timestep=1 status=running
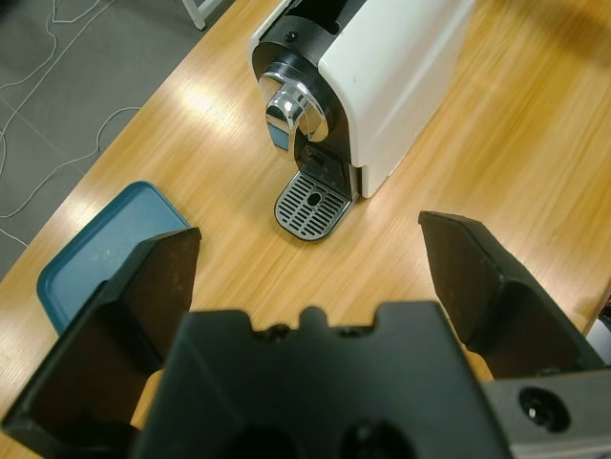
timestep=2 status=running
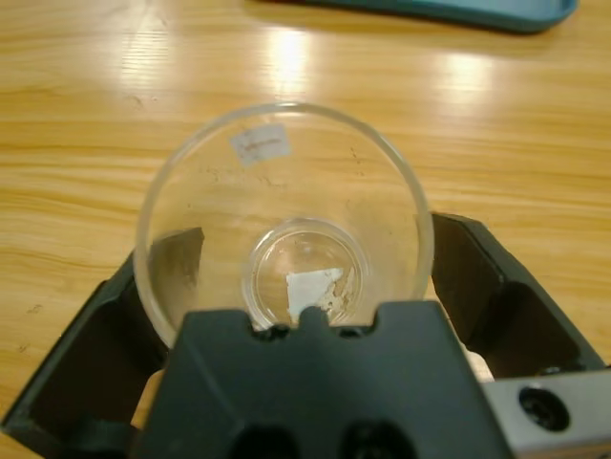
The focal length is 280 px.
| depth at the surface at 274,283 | 139 mm |
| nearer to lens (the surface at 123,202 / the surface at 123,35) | The surface at 123,202 |
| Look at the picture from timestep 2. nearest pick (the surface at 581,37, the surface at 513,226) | The surface at 513,226 |
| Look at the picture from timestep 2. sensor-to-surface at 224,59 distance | 186 mm |
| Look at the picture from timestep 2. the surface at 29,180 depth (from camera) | 173 mm |
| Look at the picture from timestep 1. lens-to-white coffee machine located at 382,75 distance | 202 mm |
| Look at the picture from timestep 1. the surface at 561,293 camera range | 307 mm |
